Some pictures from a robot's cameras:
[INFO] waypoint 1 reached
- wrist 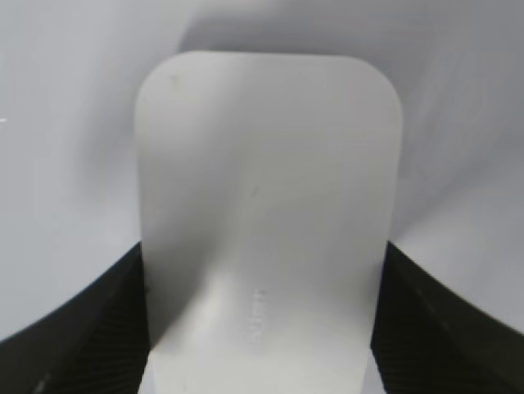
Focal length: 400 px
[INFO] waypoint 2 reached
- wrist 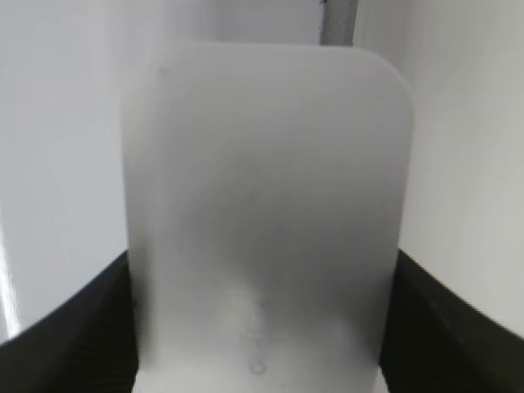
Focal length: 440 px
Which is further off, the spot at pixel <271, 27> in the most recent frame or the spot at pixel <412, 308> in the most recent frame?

spot at pixel <271, 27> in the most recent frame

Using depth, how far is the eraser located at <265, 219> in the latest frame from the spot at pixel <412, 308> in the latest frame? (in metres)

0.036

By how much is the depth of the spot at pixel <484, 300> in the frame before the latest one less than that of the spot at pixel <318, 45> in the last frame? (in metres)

0.042

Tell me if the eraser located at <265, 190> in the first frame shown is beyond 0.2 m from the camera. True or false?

false

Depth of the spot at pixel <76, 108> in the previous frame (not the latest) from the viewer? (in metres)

0.127

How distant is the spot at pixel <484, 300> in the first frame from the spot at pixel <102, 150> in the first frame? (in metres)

0.146

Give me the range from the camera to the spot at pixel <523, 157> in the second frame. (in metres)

0.212

